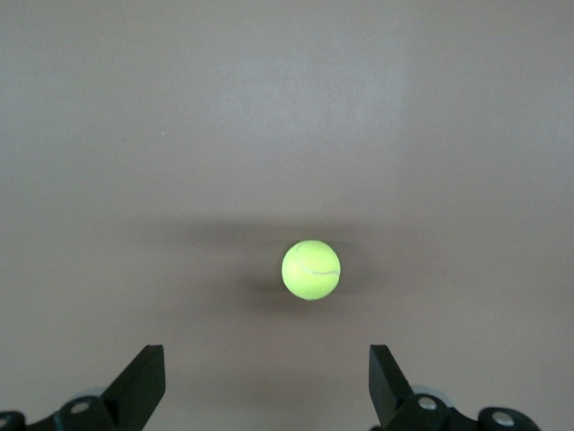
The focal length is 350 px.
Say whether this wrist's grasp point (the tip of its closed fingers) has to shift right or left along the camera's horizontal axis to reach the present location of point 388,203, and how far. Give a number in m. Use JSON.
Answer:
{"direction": "right", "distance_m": 0.122}

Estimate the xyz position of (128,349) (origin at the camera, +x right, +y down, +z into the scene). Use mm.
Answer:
(-198, 160, 424)

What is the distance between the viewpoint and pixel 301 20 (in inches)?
13.88

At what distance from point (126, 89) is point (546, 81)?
1.462ft

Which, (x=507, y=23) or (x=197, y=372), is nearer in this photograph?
(x=507, y=23)

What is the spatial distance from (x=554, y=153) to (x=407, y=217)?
0.570 ft

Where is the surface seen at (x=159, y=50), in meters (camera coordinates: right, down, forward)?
(-0.136, -0.175, 0.358)

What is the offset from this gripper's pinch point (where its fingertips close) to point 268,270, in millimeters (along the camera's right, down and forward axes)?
(-14, -2, 244)

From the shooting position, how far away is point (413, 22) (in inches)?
13.90

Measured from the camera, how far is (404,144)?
1.245 feet

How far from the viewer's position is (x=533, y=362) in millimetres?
433

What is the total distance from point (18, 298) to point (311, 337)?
353 millimetres

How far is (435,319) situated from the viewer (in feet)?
1.388

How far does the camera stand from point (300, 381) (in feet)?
1.443

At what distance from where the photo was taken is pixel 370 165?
38.4 centimetres

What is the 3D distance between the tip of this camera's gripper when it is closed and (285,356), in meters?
0.291

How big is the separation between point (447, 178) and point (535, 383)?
0.962 feet

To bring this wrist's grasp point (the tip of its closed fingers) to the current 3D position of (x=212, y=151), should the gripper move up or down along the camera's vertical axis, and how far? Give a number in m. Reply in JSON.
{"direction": "up", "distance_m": 0.137}

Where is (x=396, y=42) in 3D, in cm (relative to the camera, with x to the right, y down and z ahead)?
(11.1, -18.3, 35.7)

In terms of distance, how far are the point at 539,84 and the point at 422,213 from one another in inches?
7.06

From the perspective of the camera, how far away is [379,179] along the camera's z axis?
1.272ft

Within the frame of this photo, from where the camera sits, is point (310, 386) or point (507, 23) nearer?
point (507, 23)

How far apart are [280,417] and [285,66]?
425 millimetres

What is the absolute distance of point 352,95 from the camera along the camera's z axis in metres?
0.368
